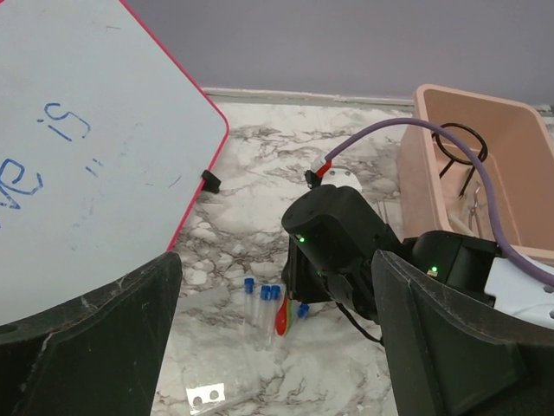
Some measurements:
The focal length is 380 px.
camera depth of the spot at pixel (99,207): 43 centimeters
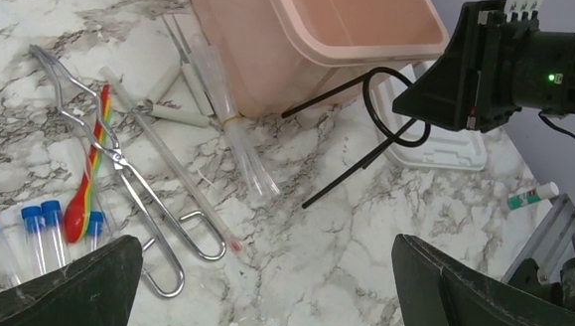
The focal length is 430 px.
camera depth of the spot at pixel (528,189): 72 centimeters
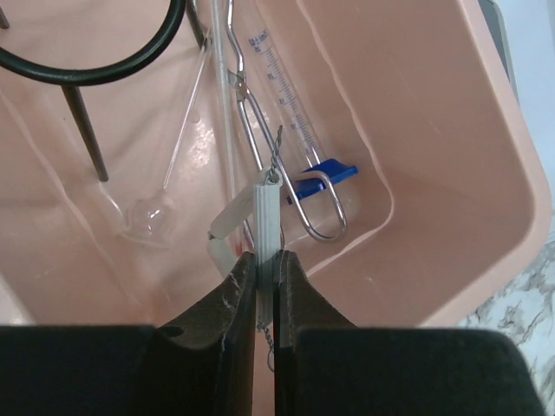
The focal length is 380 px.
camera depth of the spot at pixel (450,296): 16 centimeters
